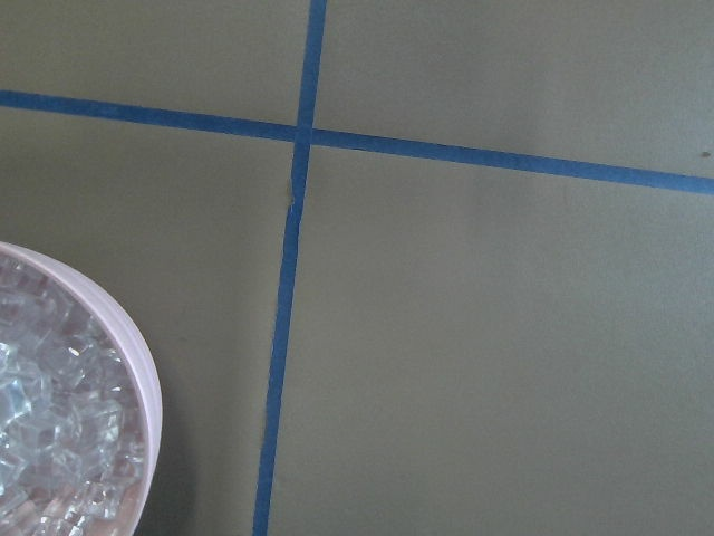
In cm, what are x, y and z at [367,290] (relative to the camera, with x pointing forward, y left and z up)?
(33.7, -0.6, -1.6)

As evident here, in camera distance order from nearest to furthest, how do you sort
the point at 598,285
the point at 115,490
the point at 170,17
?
the point at 115,490, the point at 170,17, the point at 598,285

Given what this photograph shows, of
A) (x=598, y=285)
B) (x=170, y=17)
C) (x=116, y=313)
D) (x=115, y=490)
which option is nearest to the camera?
(x=116, y=313)

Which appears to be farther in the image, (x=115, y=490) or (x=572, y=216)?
(x=572, y=216)

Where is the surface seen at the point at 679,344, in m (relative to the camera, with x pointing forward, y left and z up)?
(0.347, -0.217, -0.053)

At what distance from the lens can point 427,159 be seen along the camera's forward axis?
1.084 ft

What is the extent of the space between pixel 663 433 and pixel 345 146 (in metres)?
0.290

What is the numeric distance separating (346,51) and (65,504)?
0.315m

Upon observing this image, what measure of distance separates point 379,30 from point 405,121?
58 mm

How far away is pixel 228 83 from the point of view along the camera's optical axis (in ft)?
1.058

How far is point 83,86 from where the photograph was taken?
0.320m

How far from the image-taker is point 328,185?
33.0cm

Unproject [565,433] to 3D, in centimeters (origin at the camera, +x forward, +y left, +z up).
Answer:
(35.0, -14.0, -11.4)

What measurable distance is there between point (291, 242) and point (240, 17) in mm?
143

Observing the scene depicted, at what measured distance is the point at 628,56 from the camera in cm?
32.9

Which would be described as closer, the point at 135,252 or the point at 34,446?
the point at 34,446

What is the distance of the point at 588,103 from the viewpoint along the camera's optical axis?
1.085 feet

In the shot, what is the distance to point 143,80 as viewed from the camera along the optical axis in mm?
321

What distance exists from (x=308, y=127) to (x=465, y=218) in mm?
116

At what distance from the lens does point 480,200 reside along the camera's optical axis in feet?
1.096

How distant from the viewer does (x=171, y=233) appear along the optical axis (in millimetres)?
329

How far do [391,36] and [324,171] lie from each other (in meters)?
0.094

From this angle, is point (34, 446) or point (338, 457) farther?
point (338, 457)
